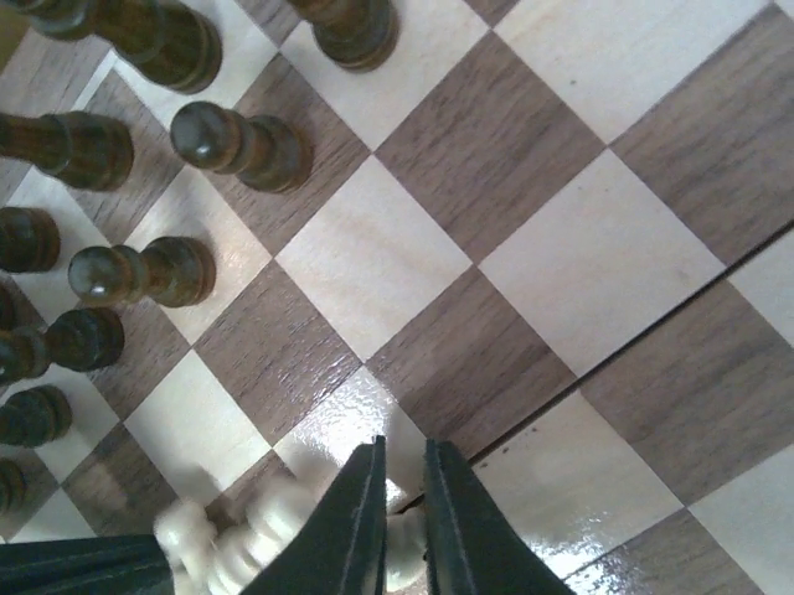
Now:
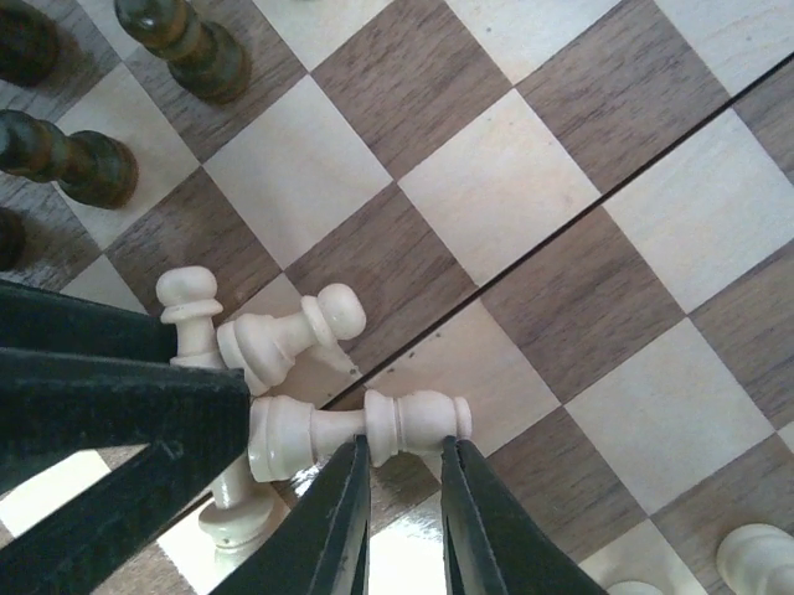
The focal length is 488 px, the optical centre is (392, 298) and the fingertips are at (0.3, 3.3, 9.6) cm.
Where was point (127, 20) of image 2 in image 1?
[182, 152]
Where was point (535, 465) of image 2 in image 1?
[654, 570]
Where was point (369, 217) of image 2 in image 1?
[449, 305]
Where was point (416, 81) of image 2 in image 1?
[491, 150]
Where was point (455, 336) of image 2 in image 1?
[554, 430]
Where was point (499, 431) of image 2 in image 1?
[610, 533]
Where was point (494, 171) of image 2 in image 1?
[590, 247]
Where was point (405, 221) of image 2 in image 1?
[489, 307]
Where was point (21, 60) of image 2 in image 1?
[101, 173]
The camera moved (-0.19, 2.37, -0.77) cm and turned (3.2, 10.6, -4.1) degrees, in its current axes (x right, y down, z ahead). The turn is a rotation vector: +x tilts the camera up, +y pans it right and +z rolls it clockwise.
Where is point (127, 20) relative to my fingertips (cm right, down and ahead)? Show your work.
Same point in image 1: (182, 152)
Lens distortion: small
With the camera's turn undone = (182, 152) rotated by (-3.2, -10.6, 4.1) degrees = (81, 149)
Parallax in y = 149 - 20 = 129 px
Pixels from centre = 149 - 298 = -149 px
Depth = (focal length * move down - pixels from centre * move ahead) / parallax = (488 * 2.37 - (-149) * (-0.77)) / 129 = (1156.56 - 114.73) / 129 = 1041.83 / 129 = 8.1 cm
Right of the camera = (x - centre x) * depth / focal length = (127 - 392) * 8.1 / 488 = -4.4 cm
Down from the camera = (y - centre y) * depth / focal length = (20 - 298) * 8.1 / 488 = -4.6 cm
From the fingertips = (right, down, depth) - fingertips = (-4.4, -4.6, 8.1) - (0.3, 3.3, 9.6) = (-4.7, -7.9, -1.5) cm
If I closed now, would that point be between the fingertips? no
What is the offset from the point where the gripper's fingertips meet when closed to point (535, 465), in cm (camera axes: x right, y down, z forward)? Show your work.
Same point in image 1: (654, 570)
Lens distortion: small
With the camera's turn undone = (654, 570) rotated by (-3.2, -10.6, 4.1) degrees = (534, 599)
Parallax in y = 599 - 465 = 134 px
Pixels from centre = 599 - 298 = 301 px
Depth = (focal length * move down - pixels from centre * move ahead) / parallax = (488 * 2.37 - 301 * (-0.77)) / 134 = (1156.56 - (-231.77)) / 134 = 1388.33 / 134 = 10.4 cm
Right of the camera = (x - centre x) * depth / focal length = (535 - 392) * 10.4 / 488 = 3.0 cm
Down from the camera = (y - centre y) * depth / focal length = (465 - 298) * 10.4 / 488 = 3.6 cm
From the fingertips = (right, down, depth) - fingertips = (3.0, 3.6, 10.4) - (0.3, 3.3, 9.6) = (2.7, 0.3, 0.8) cm
If I closed now, would that point be between the fingertips? maybe
